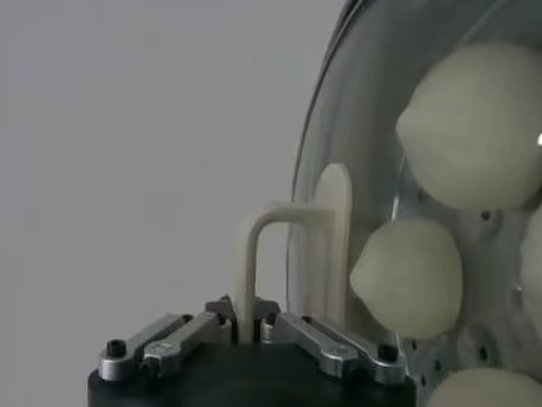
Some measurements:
By my estimate, the point at column 153, row 195 is nineteen inches from the camera.
From where the picture was taken, the point at column 317, row 74 is about twenty-one inches away.
The camera is separated from the point at column 269, row 291 by twenty inches.
In this image, the depth of the point at column 15, row 406 is roughly eighteen inches.
In this image, the depth of the point at column 36, row 104 is roughly eighteen inches.
The distance from the camera to the point at column 422, row 233 is ten inches.
The point at column 449, row 239 is at a depth of eleven inches.
